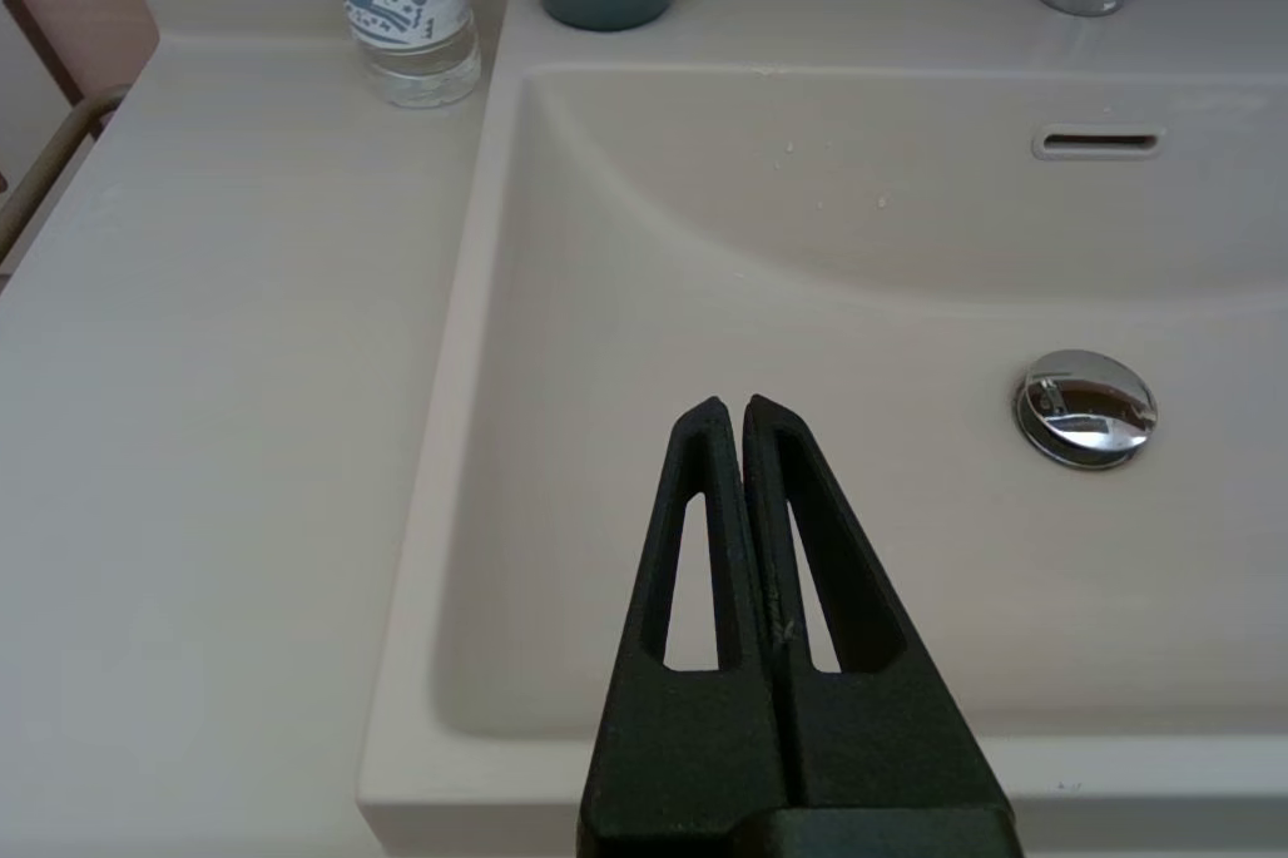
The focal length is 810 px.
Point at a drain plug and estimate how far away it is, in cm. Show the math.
Position in the image: (1085, 406)
Edge pixels: (1024, 374), (1143, 446)
Span in pixels = sqrt((1143 - 1024)^2 + (446 - 374)^2) = 139 px
True span: about 6.9 cm
Distance = focal length * true span / span in pixels = 810 * 6.9 / 139 = 40.2 cm
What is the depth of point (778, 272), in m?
0.470
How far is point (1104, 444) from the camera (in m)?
0.415
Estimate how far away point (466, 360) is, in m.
0.273
